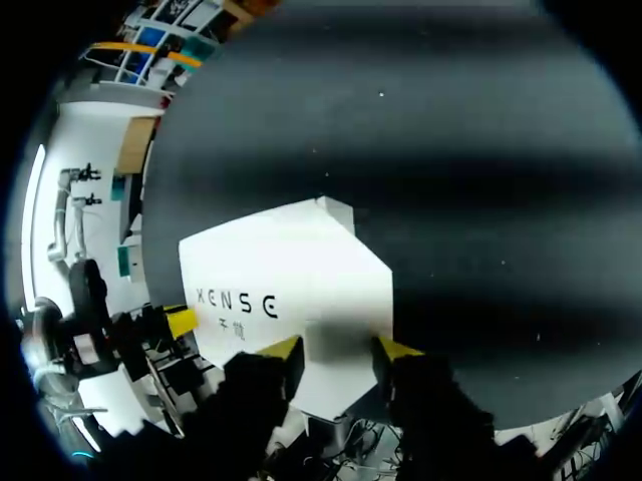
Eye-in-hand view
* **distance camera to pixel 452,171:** 11 cm.
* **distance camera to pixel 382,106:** 13 cm.
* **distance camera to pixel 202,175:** 24 cm.
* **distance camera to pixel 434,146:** 11 cm.
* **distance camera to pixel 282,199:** 17 cm.
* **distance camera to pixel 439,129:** 11 cm.
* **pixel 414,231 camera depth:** 13 cm.
